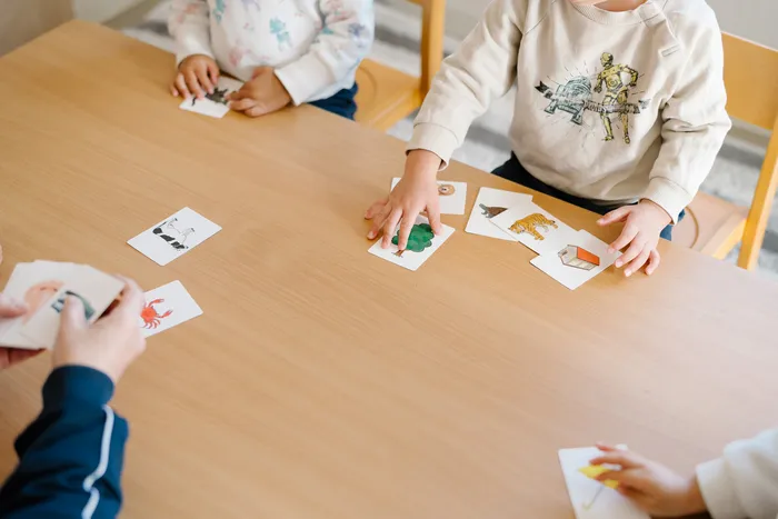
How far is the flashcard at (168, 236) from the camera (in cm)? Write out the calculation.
Endpoints: (127, 243), (220, 227)
True span ≈ 15.7 cm
Span in pixels = √((220 − 127)² + (243 − 227)²) = 94 px
Focal length ≈ 780 px
Depth = focal length × true span ÷ span in pixels = 780 × 15.7 ÷ 94 = 130.3 cm
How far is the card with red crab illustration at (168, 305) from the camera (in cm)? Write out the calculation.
Endpoints: (143, 331), (200, 308)
True span ≈ 9.4 cm
Span in pixels = √((200 − 143)² + (331 − 308)²) = 61 px
Depth = focal length × true span ÷ span in pixels = 780 × 9.4 ÷ 61 = 120.2 cm
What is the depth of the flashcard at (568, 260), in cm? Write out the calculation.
Endpoints: (530, 262), (619, 253)
True span ≈ 14.3 cm
Span in pixels = √((619 − 530)² + (262 − 253)²) = 89 px
Depth = focal length × true span ÷ span in pixels = 780 × 14.3 ÷ 89 = 125.3 cm
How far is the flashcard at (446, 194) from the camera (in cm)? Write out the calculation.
Endpoints: (390, 190), (466, 195)
True span ≈ 13.5 cm
Span in pixels = √((466 − 390)² + (195 − 190)²) = 76 px
Depth = focal length × true span ÷ span in pixels = 780 × 13.5 ÷ 76 = 138.6 cm
